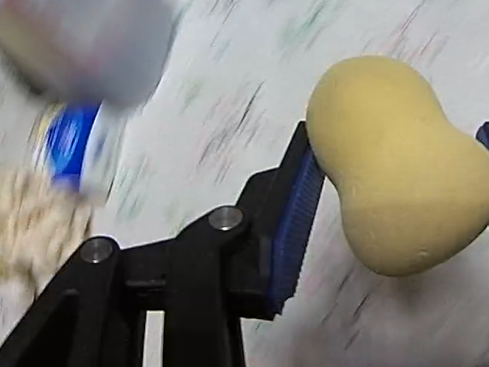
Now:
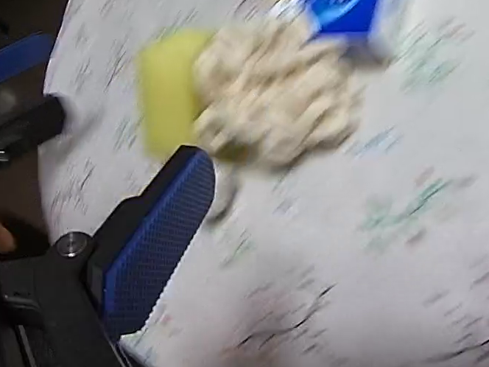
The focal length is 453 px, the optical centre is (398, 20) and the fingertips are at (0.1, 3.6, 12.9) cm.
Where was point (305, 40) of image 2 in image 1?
[49, 185]
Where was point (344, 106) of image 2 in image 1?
[74, 238]
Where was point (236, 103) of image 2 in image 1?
[12, 239]
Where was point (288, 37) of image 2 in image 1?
[36, 185]
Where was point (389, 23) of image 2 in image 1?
[99, 166]
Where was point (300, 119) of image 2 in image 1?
[48, 252]
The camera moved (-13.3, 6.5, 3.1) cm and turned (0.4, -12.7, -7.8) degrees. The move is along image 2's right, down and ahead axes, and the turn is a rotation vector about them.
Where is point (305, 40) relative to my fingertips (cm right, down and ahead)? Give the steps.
In image 1: (49, 185)
Lens distortion: too large to triangulate
Estimated depth ≈ 20.6 cm
Right of the camera = (x - centre x) · depth / focal length = (305 - 398) · 20.6 / 453 = -4.2 cm
Down from the camera = (y - centre y) · depth / focal length = (40 - 20) · 20.6 / 453 = 0.9 cm
Offset = (right, down, depth) - fingertips = (-4.2, 0.9, 20.6) - (0.1, 3.6, 12.9) = (-4.3, -2.7, 7.7) cm
Between the fingers? no
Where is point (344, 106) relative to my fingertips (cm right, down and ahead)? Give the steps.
In image 1: (74, 238)
Lens distortion: too large to triangulate
Estimated depth ≈ 20.4 cm
Right of the camera = (x - centre x) · depth / focal length = (344 - 398) · 20.4 / 453 = -2.4 cm
Down from the camera = (y - centre y) · depth / focal length = (106 - 20) · 20.4 / 453 = 3.9 cm
Offset = (right, down, depth) - fingertips = (-2.4, 3.9, 20.4) - (0.1, 3.6, 12.9) = (-2.5, 0.3, 7.5) cm
Between the fingers? no
